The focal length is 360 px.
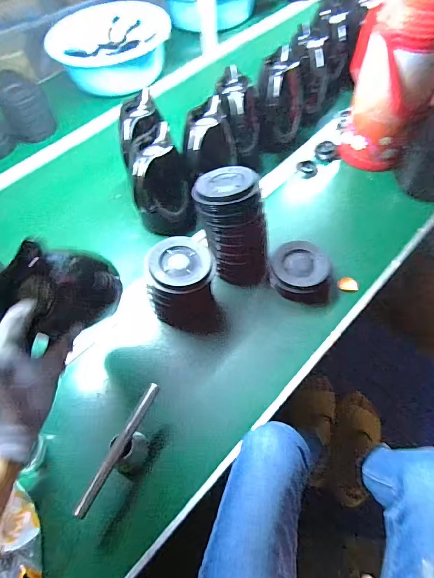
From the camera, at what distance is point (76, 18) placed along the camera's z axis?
118.1 centimetres

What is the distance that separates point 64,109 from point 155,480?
1138 millimetres

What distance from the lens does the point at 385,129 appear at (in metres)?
0.825

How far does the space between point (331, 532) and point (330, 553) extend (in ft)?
0.129

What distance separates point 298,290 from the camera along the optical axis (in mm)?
703

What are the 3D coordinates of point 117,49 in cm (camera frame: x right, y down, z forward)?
(-31.8, -76.9, 115.6)

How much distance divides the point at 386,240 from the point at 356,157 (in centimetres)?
22.0

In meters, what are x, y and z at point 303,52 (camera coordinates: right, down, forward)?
(0.212, -0.579, 0.884)

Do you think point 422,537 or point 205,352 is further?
point 205,352

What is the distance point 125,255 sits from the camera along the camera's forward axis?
3.230 feet

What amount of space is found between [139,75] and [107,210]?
0.583 m

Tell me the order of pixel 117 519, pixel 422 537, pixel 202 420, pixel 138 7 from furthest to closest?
pixel 138 7
pixel 202 420
pixel 117 519
pixel 422 537

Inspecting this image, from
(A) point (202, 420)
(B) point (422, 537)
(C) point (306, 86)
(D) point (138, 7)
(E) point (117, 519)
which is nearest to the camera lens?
(B) point (422, 537)

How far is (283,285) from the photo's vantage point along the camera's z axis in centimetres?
70.9

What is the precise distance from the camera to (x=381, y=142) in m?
0.844

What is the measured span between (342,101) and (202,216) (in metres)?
0.671

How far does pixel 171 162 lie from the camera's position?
0.737 m

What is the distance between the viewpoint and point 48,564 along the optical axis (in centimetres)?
51.8

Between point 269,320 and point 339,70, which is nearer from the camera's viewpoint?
point 269,320

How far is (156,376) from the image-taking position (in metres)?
0.643

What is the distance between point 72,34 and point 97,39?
0.280 feet

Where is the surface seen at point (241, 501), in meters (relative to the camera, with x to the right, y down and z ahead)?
(0.033, 0.279, 0.472)

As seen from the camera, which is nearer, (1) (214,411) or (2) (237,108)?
(1) (214,411)
